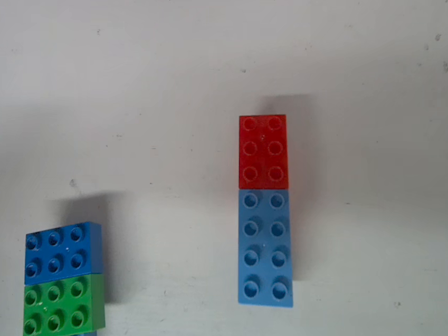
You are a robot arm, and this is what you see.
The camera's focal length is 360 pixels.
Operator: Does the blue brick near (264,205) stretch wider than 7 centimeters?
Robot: no
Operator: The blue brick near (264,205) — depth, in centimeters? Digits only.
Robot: 22.1
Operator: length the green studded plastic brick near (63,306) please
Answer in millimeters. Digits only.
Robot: 52
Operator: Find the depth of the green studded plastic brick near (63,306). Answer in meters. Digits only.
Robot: 0.227
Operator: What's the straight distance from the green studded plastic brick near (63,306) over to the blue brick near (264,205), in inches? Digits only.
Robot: 5.6
